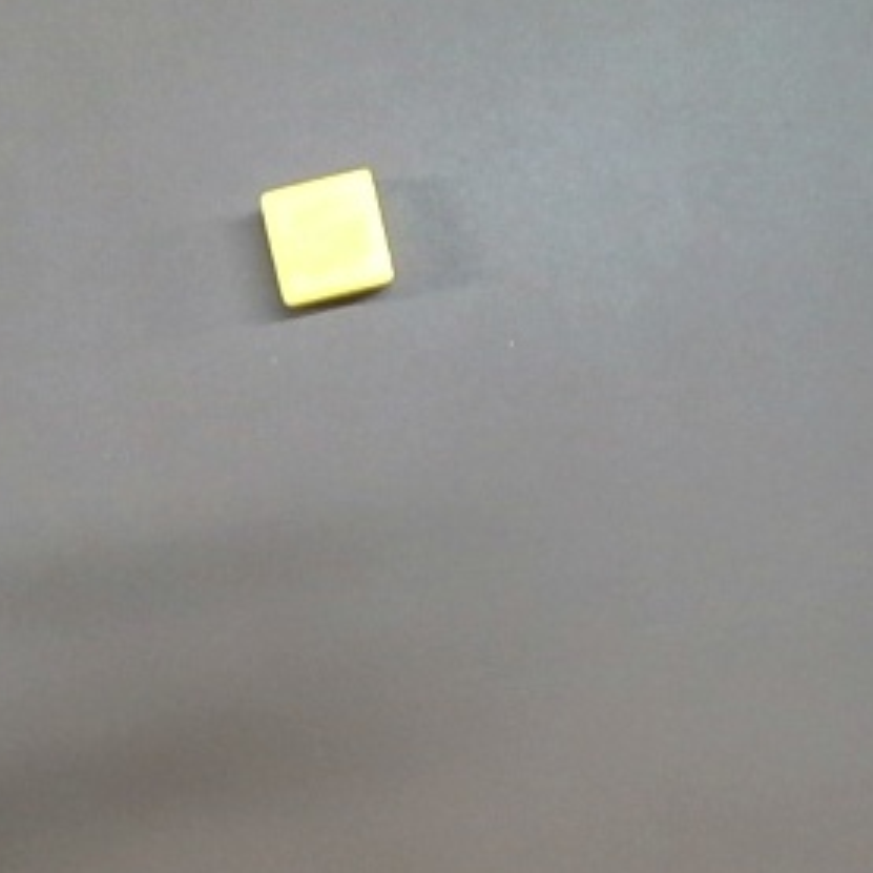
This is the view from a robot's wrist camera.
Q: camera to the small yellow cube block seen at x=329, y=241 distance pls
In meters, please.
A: Estimated at 0.533 m.
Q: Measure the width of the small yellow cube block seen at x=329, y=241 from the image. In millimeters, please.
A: About 48 mm across.
